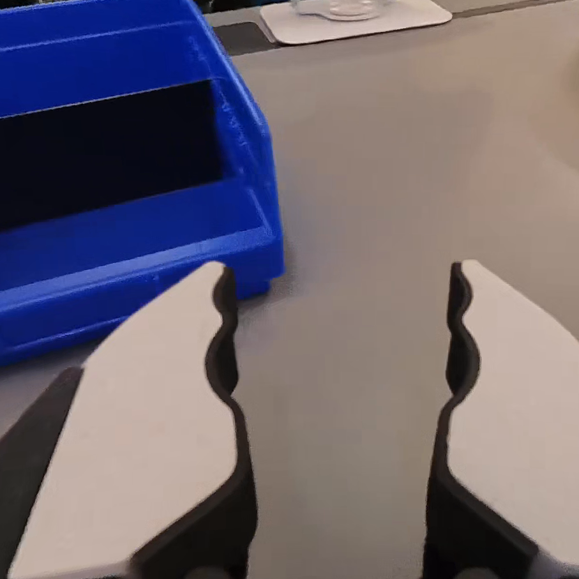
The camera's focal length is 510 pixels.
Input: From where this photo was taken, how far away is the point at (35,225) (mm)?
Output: Approximately 387 millimetres.
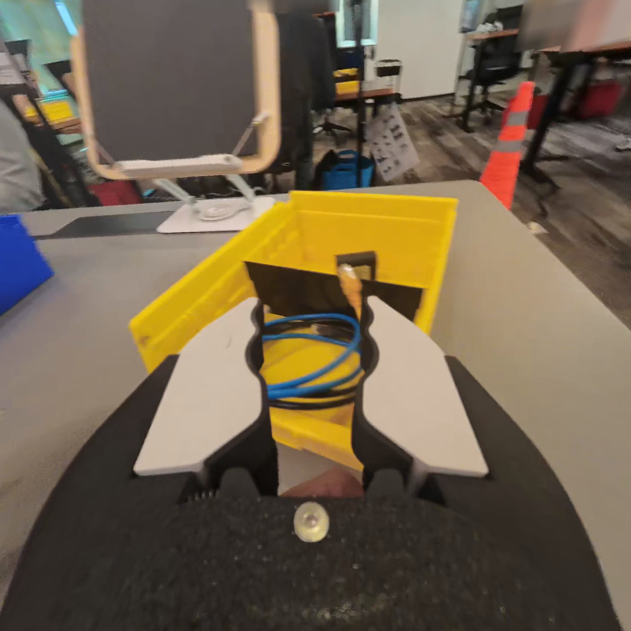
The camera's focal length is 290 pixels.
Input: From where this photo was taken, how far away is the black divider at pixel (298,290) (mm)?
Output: Approximately 320 millimetres.
